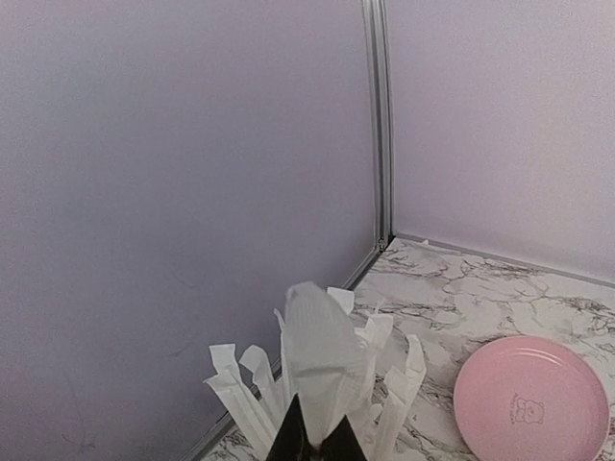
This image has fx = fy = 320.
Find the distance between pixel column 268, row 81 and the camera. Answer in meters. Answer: Maybe 0.342 meters.
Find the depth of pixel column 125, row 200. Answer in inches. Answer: Around 9.3 inches.
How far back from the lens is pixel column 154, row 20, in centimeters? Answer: Estimated at 21.2 centimeters.
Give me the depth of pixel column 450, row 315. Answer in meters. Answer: About 0.439 meters from the camera.
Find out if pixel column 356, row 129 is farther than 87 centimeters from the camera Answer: no
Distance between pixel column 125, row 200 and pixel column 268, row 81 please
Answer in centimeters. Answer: Around 20.9 centimeters.
